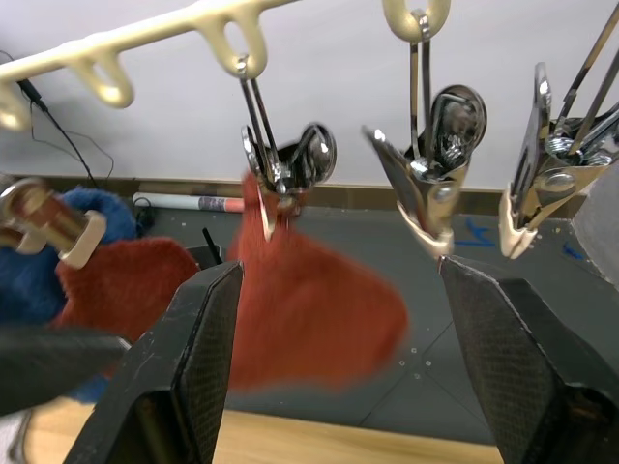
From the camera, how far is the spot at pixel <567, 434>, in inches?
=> 2.4 in
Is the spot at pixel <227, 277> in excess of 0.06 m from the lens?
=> yes
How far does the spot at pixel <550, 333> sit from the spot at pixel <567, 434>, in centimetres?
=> 1.6 cm
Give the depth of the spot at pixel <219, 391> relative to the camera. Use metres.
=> 0.077 m
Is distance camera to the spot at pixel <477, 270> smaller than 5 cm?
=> no
